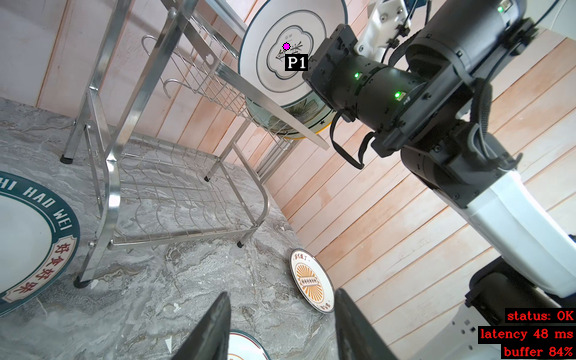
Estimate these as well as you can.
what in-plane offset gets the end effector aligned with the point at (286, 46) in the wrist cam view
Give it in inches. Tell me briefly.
That's 0.2 inches right and 5.1 inches up.

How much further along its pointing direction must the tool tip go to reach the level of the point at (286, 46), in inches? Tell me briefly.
13.5 inches from the fingertips.

